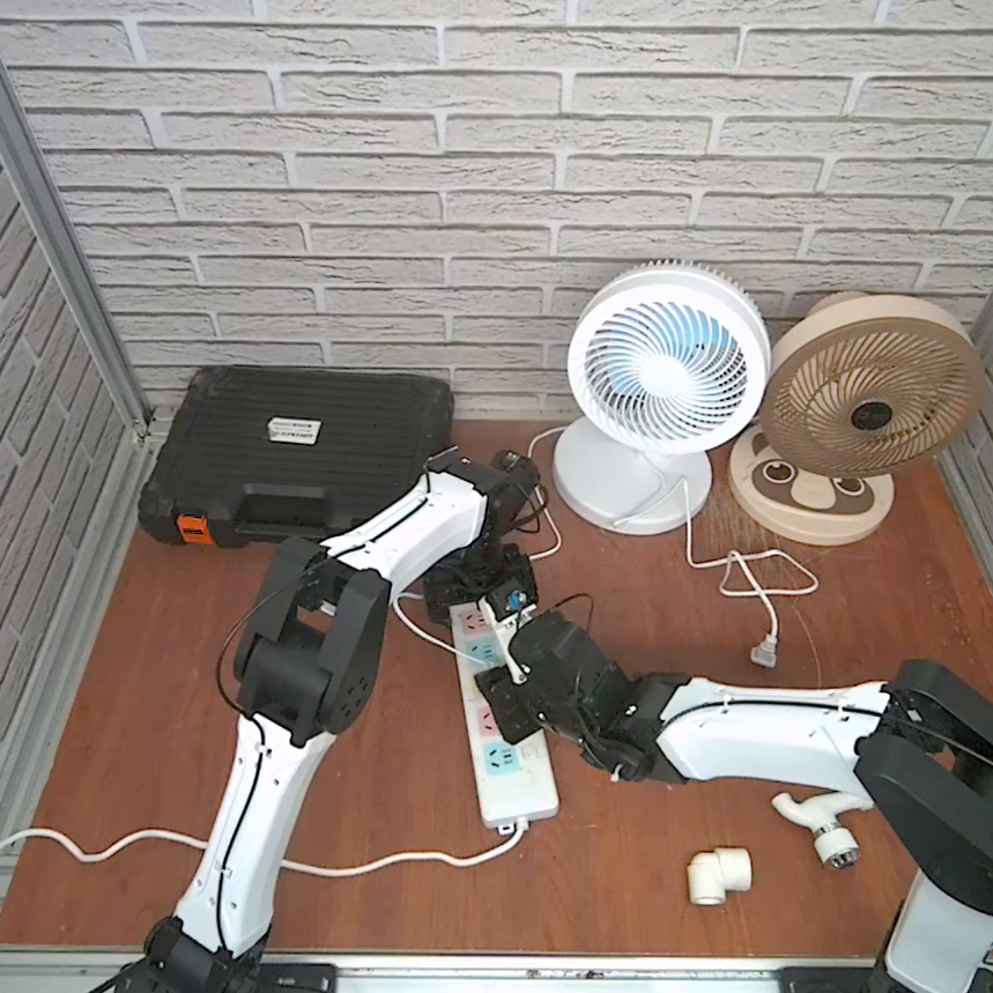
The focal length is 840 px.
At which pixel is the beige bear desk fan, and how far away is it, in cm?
(865, 390), 91.8 cm
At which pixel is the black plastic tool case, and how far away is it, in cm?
(249, 457), 109.9 cm
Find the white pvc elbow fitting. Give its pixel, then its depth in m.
(713, 874), 0.808 m
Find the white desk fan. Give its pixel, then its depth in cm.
(669, 361), 90.4 cm
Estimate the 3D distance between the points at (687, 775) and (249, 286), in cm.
81.9
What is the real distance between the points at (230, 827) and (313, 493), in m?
0.48
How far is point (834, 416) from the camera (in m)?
0.95
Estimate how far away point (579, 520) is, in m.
1.11
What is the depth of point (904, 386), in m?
0.91
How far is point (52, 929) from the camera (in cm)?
80.0
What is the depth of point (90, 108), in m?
0.92
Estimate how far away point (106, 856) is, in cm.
82.4
